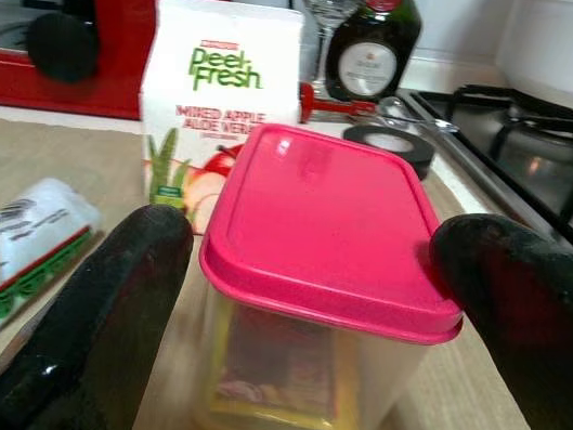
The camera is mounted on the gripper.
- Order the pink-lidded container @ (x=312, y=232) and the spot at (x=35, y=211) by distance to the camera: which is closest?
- The pink-lidded container @ (x=312, y=232).
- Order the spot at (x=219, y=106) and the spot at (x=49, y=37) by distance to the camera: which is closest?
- The spot at (x=219, y=106).
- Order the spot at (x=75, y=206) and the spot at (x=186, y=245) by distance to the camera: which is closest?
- The spot at (x=186, y=245).
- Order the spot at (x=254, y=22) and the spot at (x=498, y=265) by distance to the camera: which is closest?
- The spot at (x=498, y=265).
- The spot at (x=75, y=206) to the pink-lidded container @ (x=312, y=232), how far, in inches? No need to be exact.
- 5 inches.
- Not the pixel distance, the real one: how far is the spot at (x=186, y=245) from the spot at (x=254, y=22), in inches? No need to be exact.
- 5 inches.
